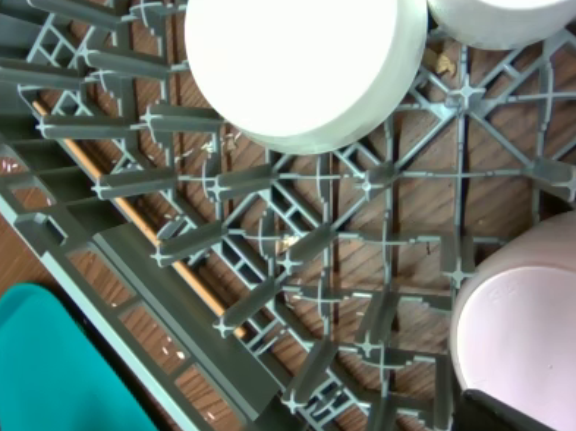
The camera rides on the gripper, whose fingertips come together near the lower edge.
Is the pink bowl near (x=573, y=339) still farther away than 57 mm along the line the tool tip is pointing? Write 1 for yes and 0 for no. 1
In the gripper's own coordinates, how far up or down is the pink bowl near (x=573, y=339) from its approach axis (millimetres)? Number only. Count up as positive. -36
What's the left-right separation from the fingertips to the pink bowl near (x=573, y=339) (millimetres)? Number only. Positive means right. +131
